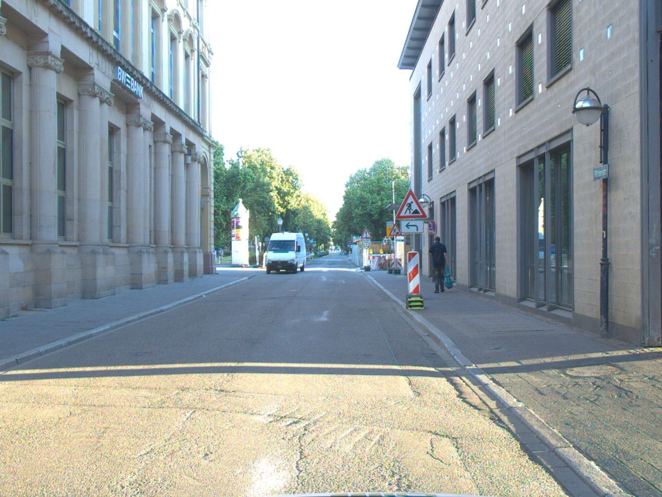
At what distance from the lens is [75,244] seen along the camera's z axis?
1900 centimetres

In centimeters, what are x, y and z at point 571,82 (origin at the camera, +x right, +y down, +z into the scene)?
(442, -290, 1215)

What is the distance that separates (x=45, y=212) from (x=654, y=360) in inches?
546

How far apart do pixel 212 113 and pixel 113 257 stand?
63.8 ft

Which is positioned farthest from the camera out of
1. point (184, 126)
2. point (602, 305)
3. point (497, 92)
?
point (184, 126)

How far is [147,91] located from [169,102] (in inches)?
96.6

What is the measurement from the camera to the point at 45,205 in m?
16.5

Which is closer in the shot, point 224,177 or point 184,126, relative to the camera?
point 184,126

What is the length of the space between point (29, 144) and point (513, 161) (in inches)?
463

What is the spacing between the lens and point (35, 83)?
1642cm

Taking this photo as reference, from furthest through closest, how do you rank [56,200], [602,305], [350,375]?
[56,200] → [602,305] → [350,375]

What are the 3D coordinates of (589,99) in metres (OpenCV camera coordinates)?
(4.41, -2.43, 11.29)

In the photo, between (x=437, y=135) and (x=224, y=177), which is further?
(x=224, y=177)

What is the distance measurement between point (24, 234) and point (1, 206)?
3.15 feet

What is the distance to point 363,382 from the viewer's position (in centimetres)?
784

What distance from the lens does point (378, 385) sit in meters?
7.75

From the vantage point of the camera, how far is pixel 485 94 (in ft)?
63.6

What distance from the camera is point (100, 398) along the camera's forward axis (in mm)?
7174

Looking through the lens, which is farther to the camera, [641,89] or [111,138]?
[111,138]

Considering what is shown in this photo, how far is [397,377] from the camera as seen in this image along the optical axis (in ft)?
26.8

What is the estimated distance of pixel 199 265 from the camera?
110 ft

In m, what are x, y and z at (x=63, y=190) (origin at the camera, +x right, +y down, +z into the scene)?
(-7.56, -1.56, 19.10)

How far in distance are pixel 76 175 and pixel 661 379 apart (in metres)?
16.5
